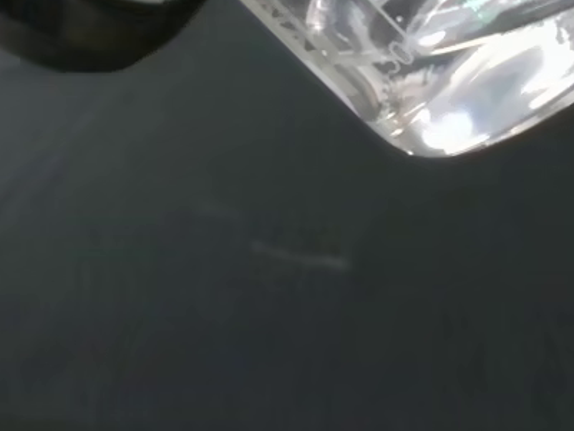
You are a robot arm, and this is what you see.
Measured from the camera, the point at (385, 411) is 30.8 cm away.
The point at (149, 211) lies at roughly 47.2 cm from the camera.
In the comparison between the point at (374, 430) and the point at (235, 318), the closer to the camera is the point at (374, 430).
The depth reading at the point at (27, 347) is 41.5 cm.
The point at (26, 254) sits 48.4 cm from the camera.
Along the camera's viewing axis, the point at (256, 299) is 38.0 cm out.
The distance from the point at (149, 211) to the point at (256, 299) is 11.7 cm.
